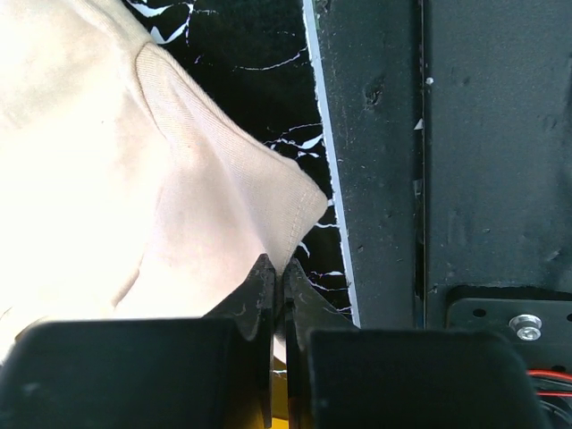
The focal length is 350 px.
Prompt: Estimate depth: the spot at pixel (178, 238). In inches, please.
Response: 8 inches.

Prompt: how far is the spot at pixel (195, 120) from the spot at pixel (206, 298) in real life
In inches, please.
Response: 5 inches.

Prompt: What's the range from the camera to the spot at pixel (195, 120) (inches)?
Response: 6 inches.

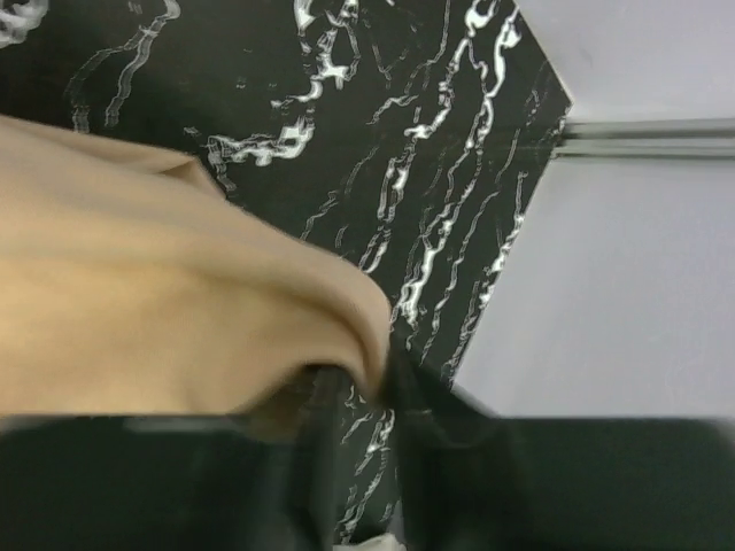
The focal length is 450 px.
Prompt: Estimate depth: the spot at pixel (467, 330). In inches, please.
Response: 17 inches.

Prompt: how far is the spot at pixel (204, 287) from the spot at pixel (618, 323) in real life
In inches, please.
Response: 15 inches.

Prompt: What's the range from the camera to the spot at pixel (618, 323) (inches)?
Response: 16 inches.

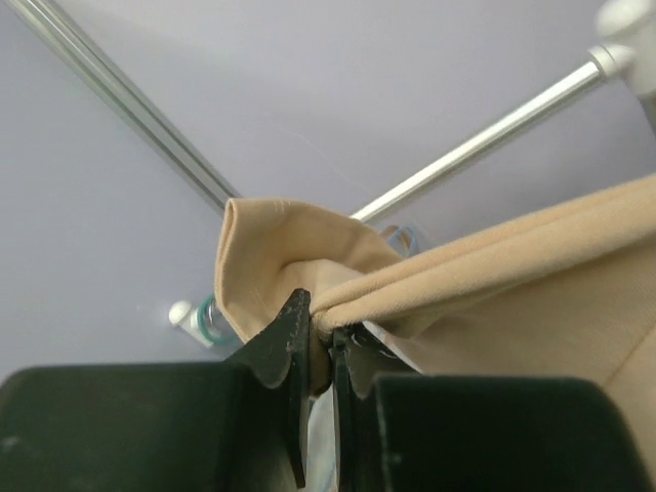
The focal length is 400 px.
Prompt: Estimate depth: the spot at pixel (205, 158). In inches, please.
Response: 22 inches.

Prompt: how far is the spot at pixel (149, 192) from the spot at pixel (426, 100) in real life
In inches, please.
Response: 14 inches.

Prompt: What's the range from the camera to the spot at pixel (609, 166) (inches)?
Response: 19 inches.

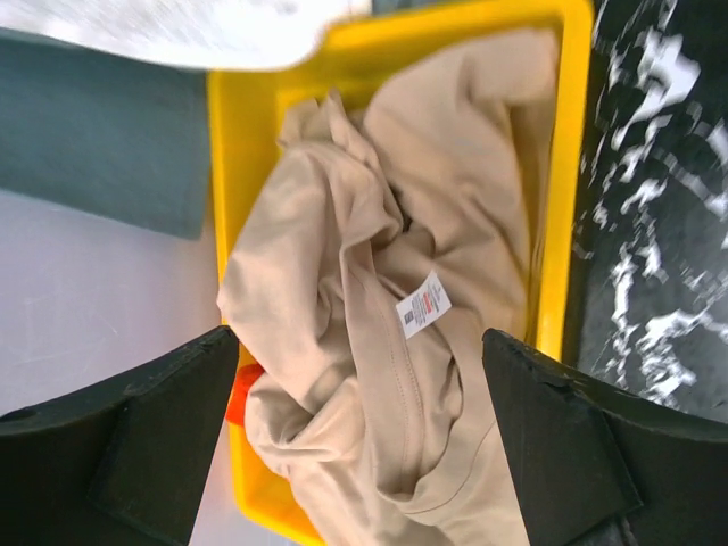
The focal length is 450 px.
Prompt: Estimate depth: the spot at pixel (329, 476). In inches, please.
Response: 10 inches.

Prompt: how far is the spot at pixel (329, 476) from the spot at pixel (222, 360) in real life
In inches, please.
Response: 6 inches.

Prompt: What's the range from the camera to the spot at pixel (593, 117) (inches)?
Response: 10 inches.

